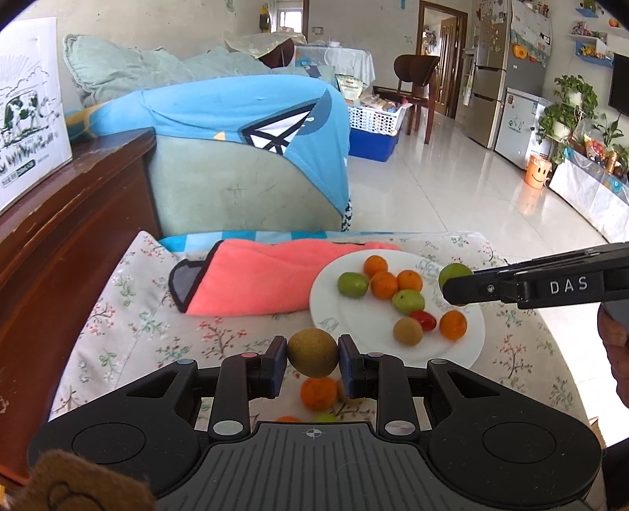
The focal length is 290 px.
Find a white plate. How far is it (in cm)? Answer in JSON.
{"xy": [368, 318], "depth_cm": 31.3}
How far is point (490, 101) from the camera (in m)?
2.264
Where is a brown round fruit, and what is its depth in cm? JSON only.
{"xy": [407, 330], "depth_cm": 27.7}
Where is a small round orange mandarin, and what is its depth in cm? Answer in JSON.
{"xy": [374, 263], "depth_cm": 35.1}
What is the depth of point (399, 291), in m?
0.319
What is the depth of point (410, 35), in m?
3.296
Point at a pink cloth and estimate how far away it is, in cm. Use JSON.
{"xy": [250, 277], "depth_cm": 32.9}
